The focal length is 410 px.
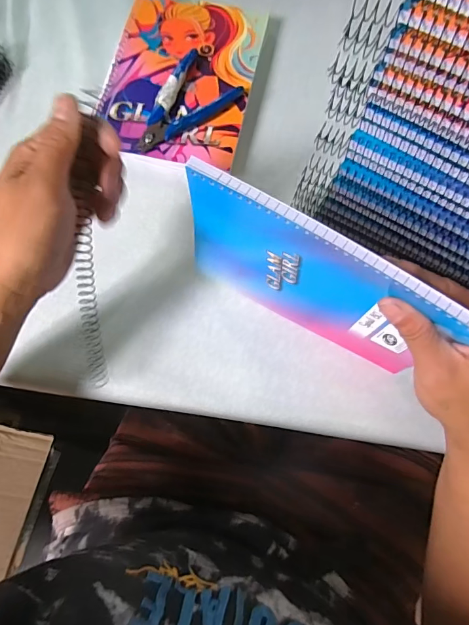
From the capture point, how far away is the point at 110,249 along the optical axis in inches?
14.81

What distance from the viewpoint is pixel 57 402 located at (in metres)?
0.771

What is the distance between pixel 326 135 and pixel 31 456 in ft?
1.663

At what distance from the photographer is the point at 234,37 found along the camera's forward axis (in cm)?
43.0

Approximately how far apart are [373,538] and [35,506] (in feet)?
1.359

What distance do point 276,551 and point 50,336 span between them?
0.931 feet

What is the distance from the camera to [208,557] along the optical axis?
0.979 feet

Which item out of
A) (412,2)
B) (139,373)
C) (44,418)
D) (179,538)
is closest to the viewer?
(412,2)

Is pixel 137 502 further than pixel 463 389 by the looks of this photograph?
Yes

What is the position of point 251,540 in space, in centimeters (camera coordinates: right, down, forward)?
(1.5, 20.7, 36.2)

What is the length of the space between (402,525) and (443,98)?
0.375 m

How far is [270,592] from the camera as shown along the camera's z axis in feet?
0.900

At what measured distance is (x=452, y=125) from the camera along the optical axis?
0.866 ft

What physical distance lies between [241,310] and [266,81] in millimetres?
254

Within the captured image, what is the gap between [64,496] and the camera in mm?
412

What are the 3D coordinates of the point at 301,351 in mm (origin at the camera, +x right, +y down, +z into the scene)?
(58, 35, 359)

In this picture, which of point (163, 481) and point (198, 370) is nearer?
point (198, 370)

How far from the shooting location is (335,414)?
345 millimetres

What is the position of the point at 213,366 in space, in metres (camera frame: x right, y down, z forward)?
(-0.019, 0.048, 0.352)

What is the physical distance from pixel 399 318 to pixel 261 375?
5.36 inches

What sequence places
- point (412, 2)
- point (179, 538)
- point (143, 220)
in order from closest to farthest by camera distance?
1. point (412, 2)
2. point (179, 538)
3. point (143, 220)

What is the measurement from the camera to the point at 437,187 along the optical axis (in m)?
0.302

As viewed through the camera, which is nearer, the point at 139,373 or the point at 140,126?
the point at 139,373
